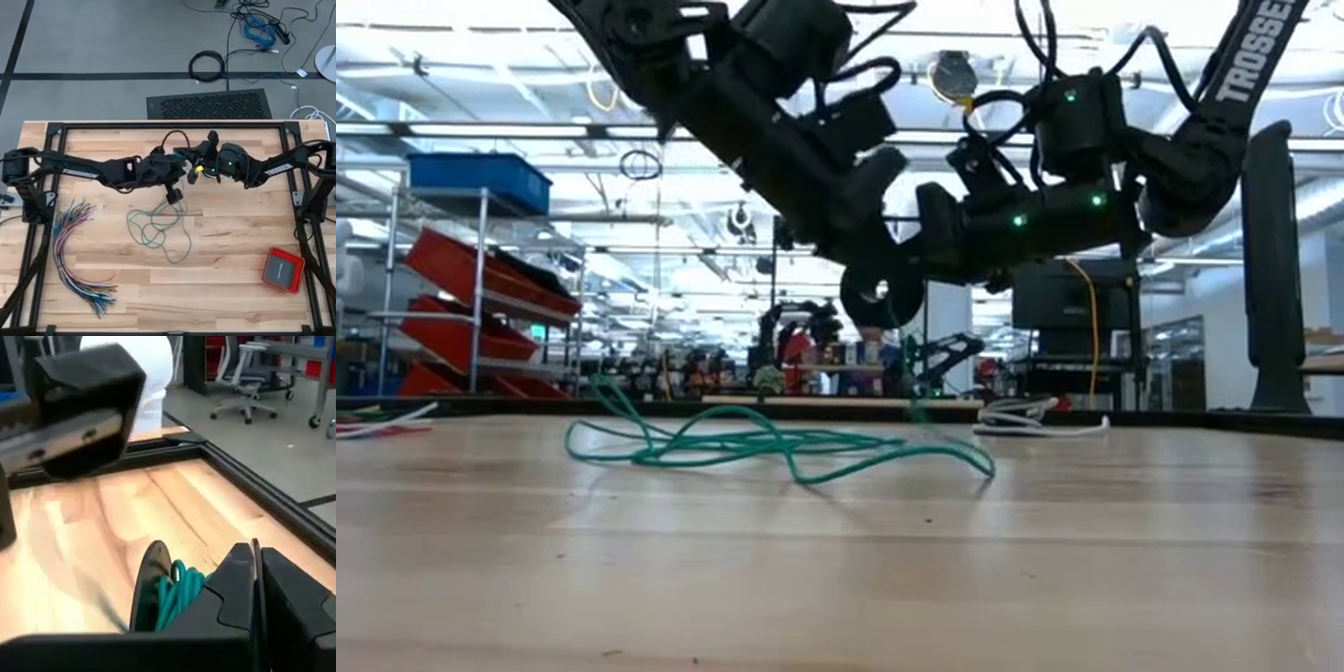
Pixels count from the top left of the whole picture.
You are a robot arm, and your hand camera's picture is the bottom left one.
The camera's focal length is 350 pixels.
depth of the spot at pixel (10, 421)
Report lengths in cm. Roughly 12.2 cm from the viewpoint.
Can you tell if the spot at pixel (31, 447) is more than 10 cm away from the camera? yes
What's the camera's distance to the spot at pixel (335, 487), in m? Around 2.101 m.
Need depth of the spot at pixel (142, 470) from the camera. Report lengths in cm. Roughly 55.9 cm.
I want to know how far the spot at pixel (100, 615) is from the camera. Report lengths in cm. Close to 30.0 cm.
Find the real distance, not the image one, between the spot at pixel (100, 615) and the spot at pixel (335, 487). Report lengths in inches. approx 83.8 in
